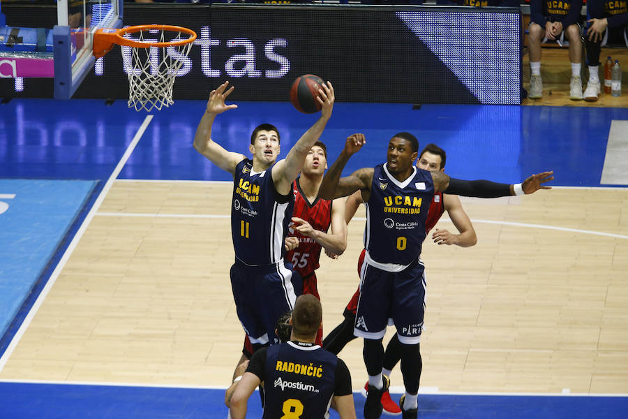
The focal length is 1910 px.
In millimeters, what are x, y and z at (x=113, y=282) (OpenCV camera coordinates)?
(-2122, 771, 20203)

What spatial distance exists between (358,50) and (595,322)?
1409cm

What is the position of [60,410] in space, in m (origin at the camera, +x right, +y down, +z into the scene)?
(-2.06, 1.64, 15.55)

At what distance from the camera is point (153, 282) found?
20219 mm

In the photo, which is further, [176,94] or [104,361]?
[176,94]

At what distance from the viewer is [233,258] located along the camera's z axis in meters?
21.3

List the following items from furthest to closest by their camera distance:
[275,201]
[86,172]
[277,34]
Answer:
[277,34] → [86,172] → [275,201]

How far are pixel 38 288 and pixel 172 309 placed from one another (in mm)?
1723

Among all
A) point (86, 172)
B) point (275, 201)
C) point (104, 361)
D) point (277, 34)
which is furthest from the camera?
point (277, 34)

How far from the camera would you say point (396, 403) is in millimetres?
15797

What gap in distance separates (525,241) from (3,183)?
7.55 metres

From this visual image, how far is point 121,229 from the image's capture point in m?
22.8

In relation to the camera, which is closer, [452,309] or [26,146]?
[452,309]

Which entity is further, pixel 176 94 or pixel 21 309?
pixel 176 94

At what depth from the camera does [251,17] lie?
3175 cm

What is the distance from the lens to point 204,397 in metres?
16.0

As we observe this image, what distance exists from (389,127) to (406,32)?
2.44m

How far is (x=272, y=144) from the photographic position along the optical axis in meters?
14.4

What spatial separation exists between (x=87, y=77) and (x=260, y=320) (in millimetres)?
18921

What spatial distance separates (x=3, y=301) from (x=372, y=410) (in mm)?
5655

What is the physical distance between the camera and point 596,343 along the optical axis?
17.8 meters

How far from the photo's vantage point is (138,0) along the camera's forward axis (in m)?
32.4

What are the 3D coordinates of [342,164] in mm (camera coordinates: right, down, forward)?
(198, -316, 13406)
